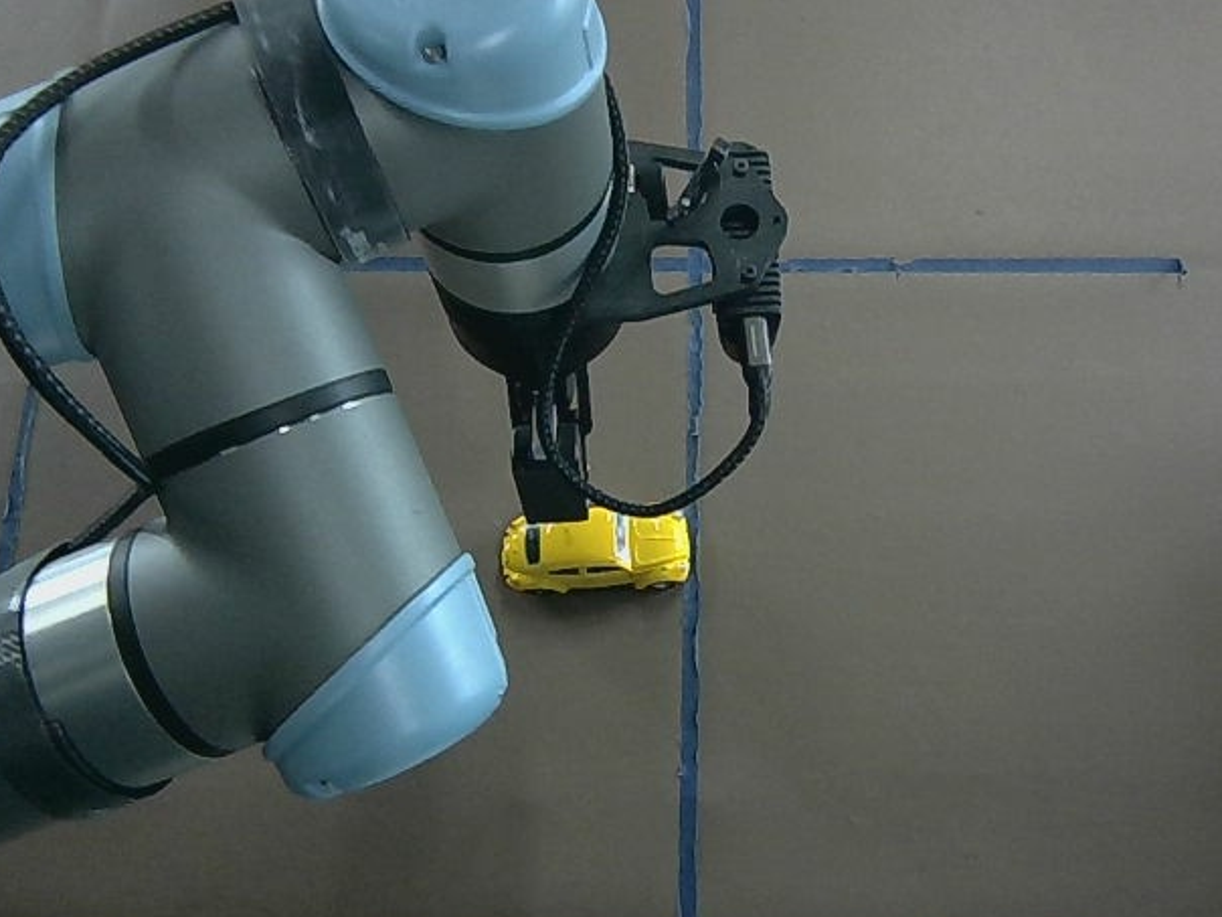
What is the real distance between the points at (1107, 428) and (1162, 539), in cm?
7.5
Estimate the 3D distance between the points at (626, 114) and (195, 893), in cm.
53.7
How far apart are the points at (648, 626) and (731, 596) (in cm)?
5.1
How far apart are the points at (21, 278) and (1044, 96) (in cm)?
71.1
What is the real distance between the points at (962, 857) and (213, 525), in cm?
50.4
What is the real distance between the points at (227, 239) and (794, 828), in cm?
50.3
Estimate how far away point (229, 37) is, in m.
0.40
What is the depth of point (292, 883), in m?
0.76
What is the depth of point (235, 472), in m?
0.40
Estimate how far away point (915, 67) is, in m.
0.95
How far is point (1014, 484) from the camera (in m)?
0.85
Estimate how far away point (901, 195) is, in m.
0.92
